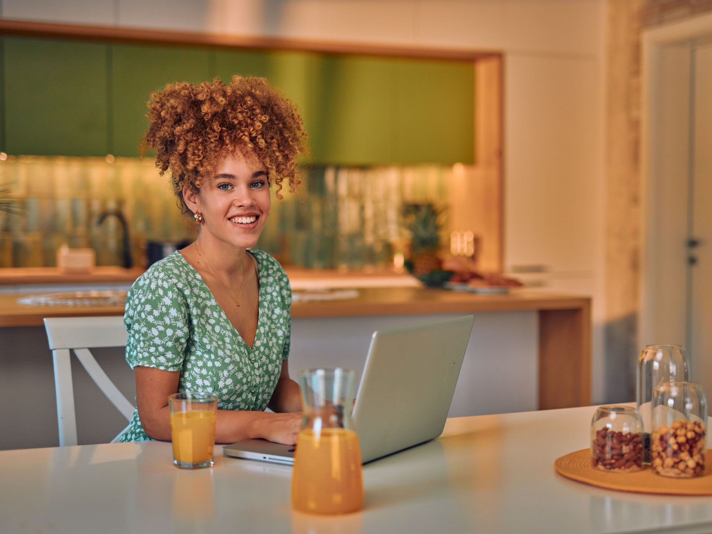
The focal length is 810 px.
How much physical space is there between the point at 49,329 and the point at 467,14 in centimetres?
358

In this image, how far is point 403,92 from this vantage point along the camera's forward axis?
482 cm

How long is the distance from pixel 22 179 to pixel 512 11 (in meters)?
2.97

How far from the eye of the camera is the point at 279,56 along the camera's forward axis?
15.0 feet

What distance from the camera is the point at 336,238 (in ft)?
16.3

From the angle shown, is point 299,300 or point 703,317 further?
point 703,317

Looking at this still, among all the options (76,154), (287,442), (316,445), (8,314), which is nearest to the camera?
(316,445)

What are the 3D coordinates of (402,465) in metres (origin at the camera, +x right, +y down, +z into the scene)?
(0.07, 0.30, 1.24)

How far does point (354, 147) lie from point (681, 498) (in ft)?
12.6

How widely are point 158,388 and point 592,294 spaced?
4050 millimetres

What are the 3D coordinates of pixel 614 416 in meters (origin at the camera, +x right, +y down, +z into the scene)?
(0.37, 0.21, 1.16)

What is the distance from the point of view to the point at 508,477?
116 cm

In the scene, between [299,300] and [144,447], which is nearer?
[144,447]

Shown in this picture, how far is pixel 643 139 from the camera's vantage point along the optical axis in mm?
4653

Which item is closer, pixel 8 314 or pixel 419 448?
pixel 419 448

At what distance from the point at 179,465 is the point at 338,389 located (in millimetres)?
361

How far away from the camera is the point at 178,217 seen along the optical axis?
468 centimetres

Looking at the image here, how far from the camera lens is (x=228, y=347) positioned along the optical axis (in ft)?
5.17

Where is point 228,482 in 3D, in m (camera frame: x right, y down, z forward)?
(-0.18, 0.30, 1.14)

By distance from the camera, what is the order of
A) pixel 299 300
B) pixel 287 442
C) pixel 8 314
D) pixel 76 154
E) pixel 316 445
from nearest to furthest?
pixel 316 445, pixel 287 442, pixel 8 314, pixel 299 300, pixel 76 154

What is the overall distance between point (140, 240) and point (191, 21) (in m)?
1.25

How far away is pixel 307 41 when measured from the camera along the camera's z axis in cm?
448

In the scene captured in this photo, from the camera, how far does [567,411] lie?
64.1 inches
